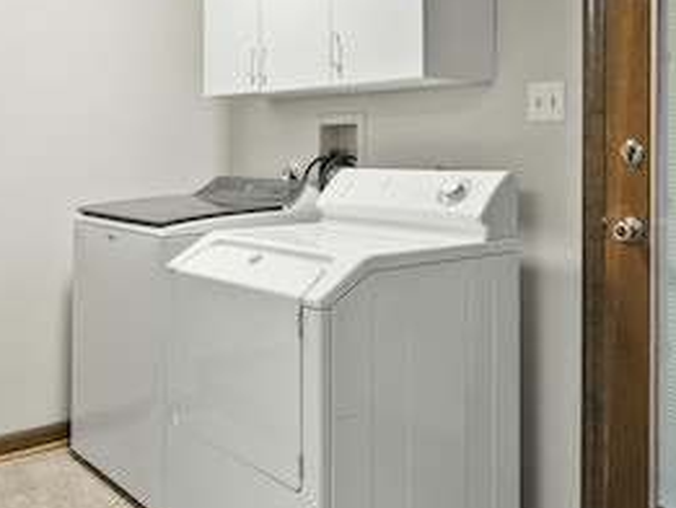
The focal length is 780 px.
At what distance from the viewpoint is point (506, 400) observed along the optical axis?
85.2 inches

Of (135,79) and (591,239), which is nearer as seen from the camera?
(591,239)

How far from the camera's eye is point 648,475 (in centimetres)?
212

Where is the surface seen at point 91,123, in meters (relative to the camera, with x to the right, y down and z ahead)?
(-0.99, -0.53, 3.06)

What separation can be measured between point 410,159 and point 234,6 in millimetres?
953

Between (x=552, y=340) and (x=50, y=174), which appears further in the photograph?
(x=50, y=174)

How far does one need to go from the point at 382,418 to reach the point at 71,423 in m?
1.68

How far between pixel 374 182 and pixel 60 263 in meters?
1.34

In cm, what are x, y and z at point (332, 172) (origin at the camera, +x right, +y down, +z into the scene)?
(-2, -32, 293)

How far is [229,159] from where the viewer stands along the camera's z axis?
3.53 metres

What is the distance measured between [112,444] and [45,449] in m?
0.48

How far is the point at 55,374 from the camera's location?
3.09 metres

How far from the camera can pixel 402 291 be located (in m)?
1.87

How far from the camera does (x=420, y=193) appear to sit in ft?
7.62

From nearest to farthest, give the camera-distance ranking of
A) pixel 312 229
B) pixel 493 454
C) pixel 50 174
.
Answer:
pixel 493 454, pixel 312 229, pixel 50 174

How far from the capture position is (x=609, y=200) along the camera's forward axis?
2.11 metres

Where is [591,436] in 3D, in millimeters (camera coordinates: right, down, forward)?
(681, 478, 2215)

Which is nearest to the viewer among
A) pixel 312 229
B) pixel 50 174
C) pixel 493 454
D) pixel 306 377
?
pixel 306 377

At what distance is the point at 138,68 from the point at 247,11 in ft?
1.93

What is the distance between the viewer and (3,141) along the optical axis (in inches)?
112

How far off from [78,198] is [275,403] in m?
1.62

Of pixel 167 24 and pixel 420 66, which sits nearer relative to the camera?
pixel 420 66

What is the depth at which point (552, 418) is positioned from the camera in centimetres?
232
